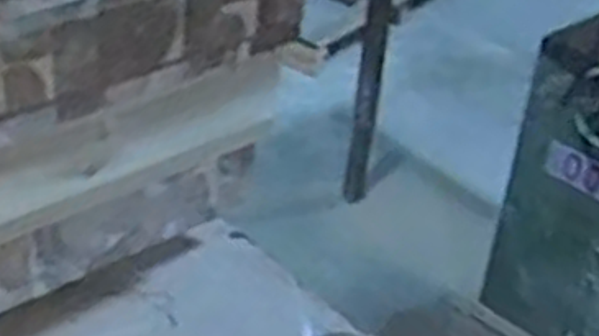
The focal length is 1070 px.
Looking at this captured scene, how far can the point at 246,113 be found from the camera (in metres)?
0.975

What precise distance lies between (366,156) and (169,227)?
1.578 metres

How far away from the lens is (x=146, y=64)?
33.56 inches

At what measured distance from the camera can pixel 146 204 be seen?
3.254 ft

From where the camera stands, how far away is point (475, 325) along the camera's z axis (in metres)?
2.126

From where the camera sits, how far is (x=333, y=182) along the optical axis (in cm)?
257.0

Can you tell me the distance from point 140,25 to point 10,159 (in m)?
0.141

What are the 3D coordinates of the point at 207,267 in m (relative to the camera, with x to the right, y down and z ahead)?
(-0.084, 0.092, 0.982)

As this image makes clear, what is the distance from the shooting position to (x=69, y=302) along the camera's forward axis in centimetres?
93.8

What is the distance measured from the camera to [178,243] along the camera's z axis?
1034 millimetres

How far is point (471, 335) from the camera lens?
7.000ft

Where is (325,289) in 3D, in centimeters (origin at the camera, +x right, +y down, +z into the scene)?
(5.9, 27.1, 237.3)

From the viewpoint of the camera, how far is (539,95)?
1.788 metres

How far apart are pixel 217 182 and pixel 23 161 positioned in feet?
0.866

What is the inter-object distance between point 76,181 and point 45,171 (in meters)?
0.037

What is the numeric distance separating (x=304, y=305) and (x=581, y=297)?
3.675ft

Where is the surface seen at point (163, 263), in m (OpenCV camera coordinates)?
(-0.127, 0.089, 0.998)

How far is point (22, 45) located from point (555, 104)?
1206 millimetres
